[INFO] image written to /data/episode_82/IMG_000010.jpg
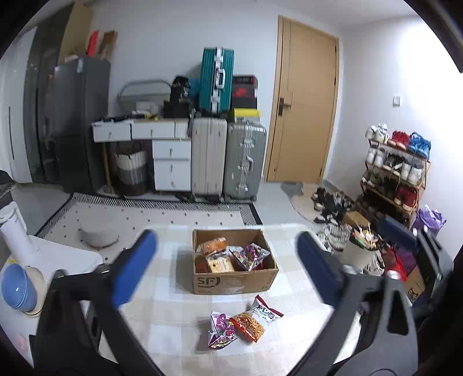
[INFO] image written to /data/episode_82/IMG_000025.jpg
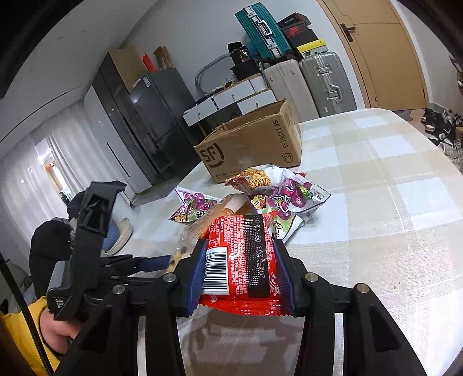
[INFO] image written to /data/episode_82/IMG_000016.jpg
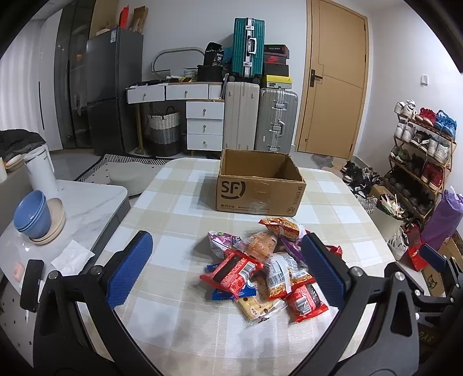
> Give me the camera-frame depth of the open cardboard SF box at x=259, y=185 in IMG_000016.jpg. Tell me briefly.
Looks like 41 cm.
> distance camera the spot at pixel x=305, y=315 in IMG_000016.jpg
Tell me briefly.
21 cm, roughly.
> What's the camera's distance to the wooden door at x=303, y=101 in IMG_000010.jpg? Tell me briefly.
About 223 cm.
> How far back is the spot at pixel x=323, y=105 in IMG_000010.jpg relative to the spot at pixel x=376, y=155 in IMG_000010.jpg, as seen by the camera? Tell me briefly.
Estimated 93 cm.
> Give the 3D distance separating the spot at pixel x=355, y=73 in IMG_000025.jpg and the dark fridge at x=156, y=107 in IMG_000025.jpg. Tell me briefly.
Straight line: 241 cm.
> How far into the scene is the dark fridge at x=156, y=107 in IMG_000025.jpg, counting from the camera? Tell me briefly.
The depth is 184 cm.
